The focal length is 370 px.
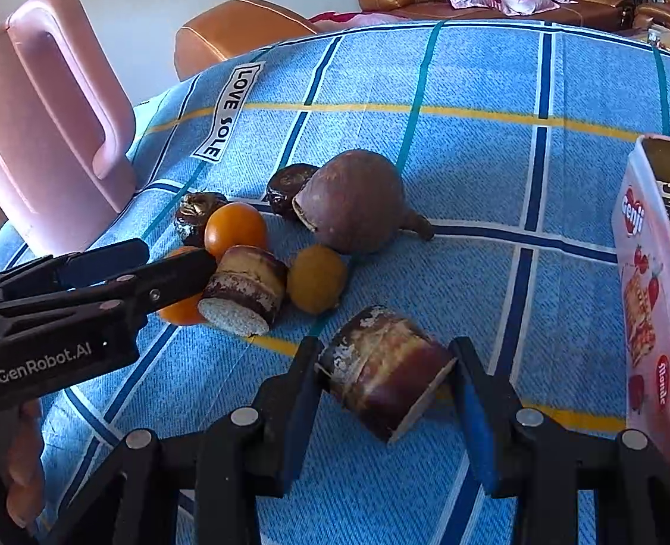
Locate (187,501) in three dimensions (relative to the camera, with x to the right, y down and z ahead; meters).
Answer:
(-0.055, 0.081, 0.104)

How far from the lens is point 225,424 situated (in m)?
0.074

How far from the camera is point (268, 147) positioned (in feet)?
0.790

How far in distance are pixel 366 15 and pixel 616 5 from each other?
235.9cm

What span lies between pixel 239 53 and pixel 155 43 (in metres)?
1.278

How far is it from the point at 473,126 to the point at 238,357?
176 mm

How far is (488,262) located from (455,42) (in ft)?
0.512

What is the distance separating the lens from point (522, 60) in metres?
0.177

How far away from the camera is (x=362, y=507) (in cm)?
10.2

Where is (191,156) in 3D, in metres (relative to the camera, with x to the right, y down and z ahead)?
(-0.119, -0.092, 0.272)

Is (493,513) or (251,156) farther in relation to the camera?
(251,156)

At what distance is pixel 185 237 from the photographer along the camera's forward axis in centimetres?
20.6

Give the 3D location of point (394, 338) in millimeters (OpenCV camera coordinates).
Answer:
(16, 18, 97)

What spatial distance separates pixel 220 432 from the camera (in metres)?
0.072

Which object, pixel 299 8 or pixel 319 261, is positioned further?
pixel 299 8

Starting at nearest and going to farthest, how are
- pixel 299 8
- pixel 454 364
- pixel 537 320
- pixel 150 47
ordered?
pixel 454 364 < pixel 537 320 < pixel 150 47 < pixel 299 8

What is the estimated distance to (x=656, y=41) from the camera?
0.801 m

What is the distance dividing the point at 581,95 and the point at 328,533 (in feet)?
0.805

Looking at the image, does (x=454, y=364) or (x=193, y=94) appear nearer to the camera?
(x=454, y=364)

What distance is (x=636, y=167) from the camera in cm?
10.6

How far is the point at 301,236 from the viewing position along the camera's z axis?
0.641 feet

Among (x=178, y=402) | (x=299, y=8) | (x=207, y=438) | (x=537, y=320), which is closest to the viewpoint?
(x=207, y=438)

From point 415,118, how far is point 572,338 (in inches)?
6.06
